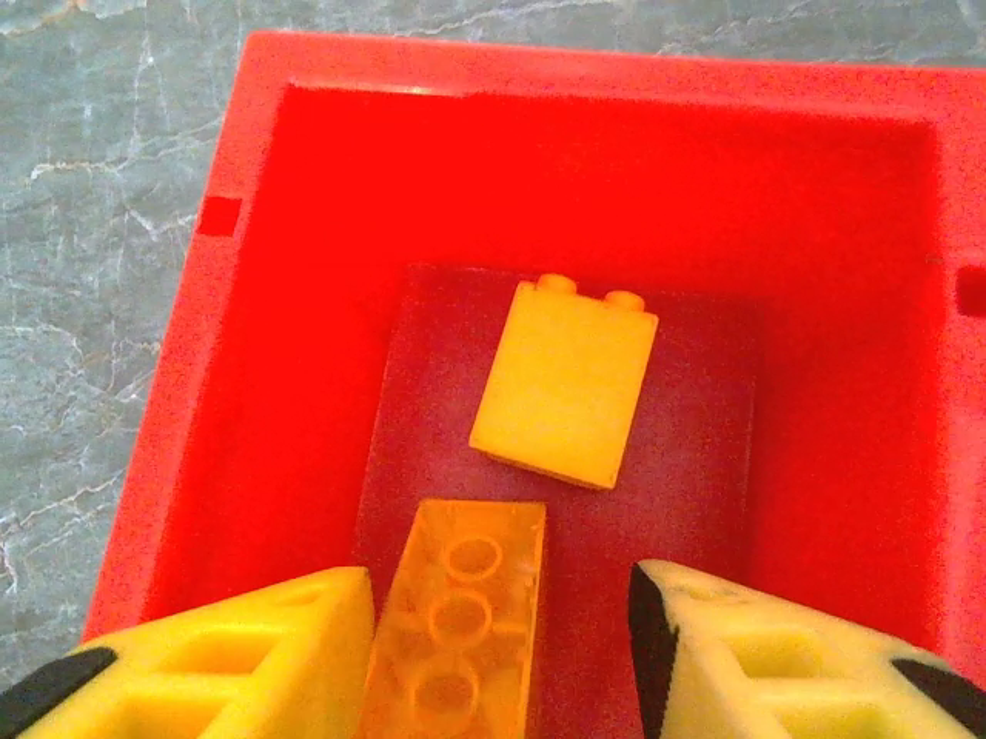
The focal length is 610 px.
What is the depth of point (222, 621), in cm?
7.3
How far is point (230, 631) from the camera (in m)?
0.071
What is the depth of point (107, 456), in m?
0.176
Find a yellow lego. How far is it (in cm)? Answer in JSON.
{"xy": [566, 376], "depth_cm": 12.9}
